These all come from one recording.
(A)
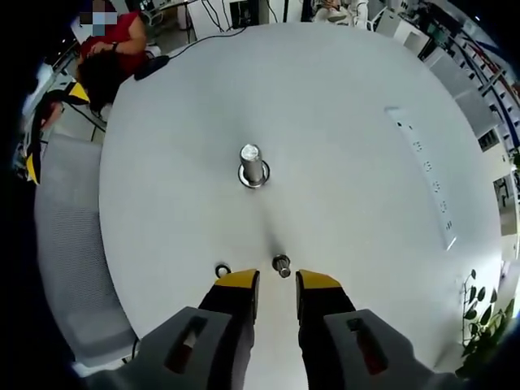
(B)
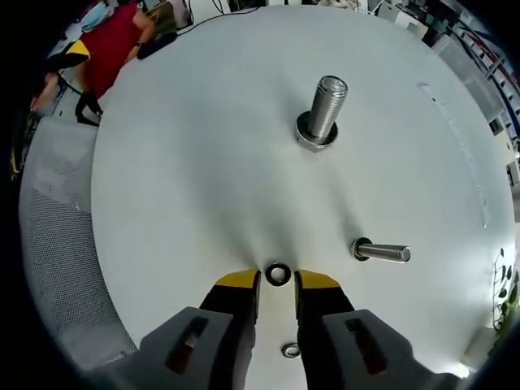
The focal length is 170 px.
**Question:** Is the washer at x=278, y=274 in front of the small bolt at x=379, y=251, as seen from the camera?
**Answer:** Nope.

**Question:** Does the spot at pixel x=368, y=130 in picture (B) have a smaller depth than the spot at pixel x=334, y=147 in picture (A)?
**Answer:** Yep.

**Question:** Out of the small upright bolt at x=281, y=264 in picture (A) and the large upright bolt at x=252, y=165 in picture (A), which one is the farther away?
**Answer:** small upright bolt

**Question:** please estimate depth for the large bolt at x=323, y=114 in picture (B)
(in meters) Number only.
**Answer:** 0.101

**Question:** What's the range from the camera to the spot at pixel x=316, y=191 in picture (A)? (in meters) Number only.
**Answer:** 0.206

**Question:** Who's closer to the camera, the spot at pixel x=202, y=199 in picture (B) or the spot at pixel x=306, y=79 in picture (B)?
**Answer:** spot at pixel x=202, y=199 in picture (B)

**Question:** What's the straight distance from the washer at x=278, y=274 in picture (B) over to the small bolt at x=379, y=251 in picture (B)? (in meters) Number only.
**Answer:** 0.076

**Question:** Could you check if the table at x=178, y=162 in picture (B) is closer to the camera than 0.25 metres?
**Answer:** Yep.

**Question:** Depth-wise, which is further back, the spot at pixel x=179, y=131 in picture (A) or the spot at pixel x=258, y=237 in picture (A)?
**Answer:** spot at pixel x=179, y=131 in picture (A)

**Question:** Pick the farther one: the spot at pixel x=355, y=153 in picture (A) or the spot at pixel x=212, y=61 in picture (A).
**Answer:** spot at pixel x=212, y=61 in picture (A)

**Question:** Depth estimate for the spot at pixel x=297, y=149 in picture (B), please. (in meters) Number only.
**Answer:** 0.146

